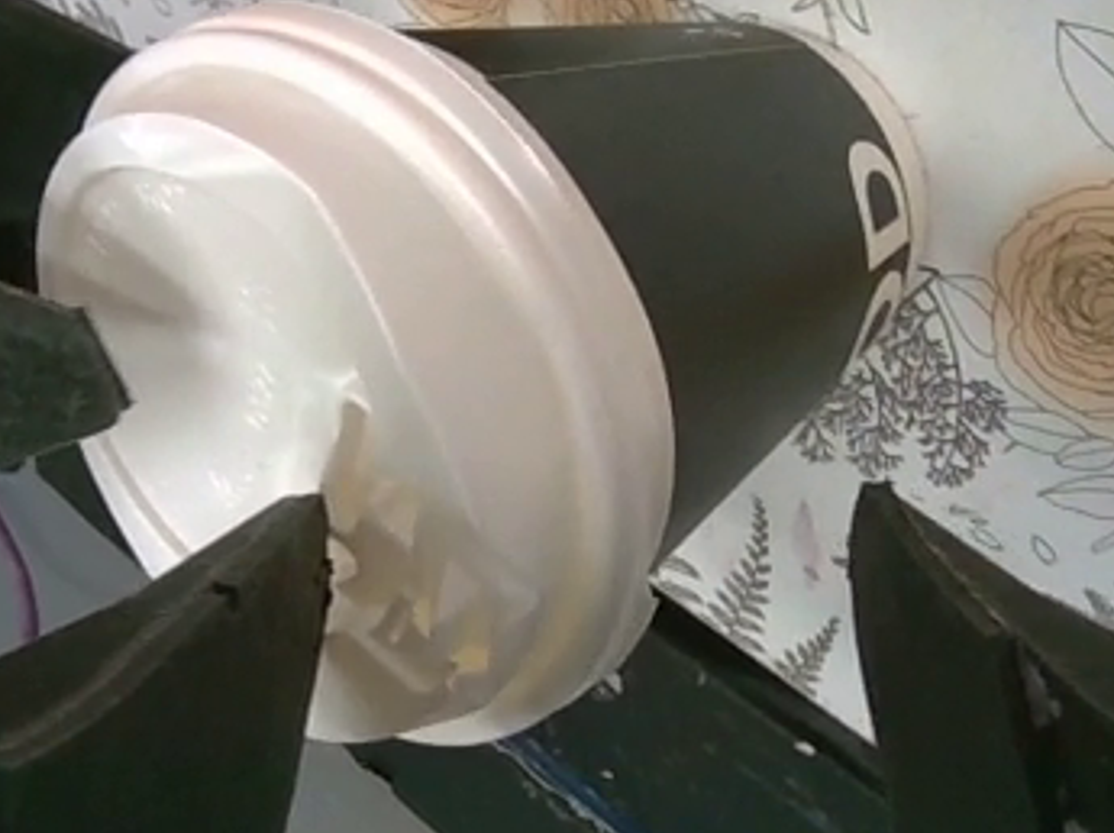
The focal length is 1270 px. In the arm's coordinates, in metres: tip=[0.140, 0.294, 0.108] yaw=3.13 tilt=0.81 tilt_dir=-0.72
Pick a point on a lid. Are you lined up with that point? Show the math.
Lid: at (347, 279)
Going straight down, the gripper lands at: (590, 529)
Gap right in the image ≈ -0.012 m
Gap up in the image ≈ 0.034 m
Image right, in the arm's axes = (cos(yaw), sin(yaw)) = (cos(3.13), sin(3.13)) = (-1.000, 0.012)
Image up, in the arm's axes = (-sin(yaw), cos(yaw)) = (-0.012, -1.000)
Move = gap right × image right + gap up × image up = -0.012 × (-1.000, 0.012) + 0.034 × (-0.012, -1.000) = (0.012, -0.034) m
New position = tip + move = (0.140, 0.294) + (0.012, -0.034) = (0.152, 0.260) m
Length of the move = √(0.012² + (-0.034)²) = 0.036 m
Lined up (within 0.02 m)? 0.036 ≥ 0.02, so no
